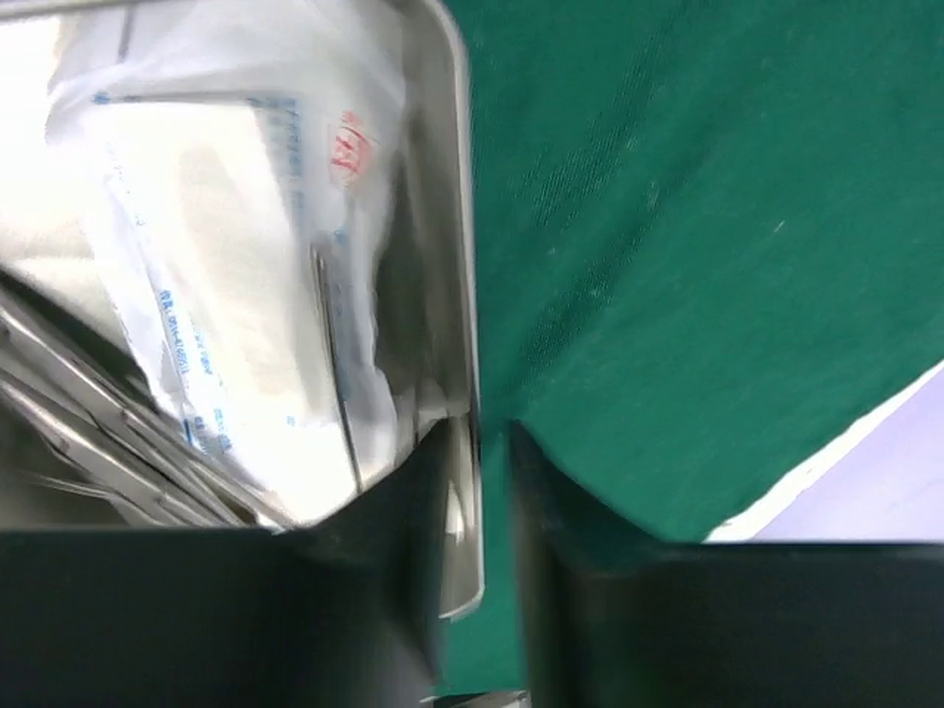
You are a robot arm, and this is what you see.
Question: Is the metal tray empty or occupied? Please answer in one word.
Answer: Occupied

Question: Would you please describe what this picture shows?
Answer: A close-up view shows a metal tray holding a clear and white packet with blue and red print and some shiny metal instruments, resting on a green cloth, with dark blurry gripper jaws at the bottom.

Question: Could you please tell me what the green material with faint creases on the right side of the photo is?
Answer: It is a green cloth.

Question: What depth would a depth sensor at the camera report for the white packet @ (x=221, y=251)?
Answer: 4.2 inches.

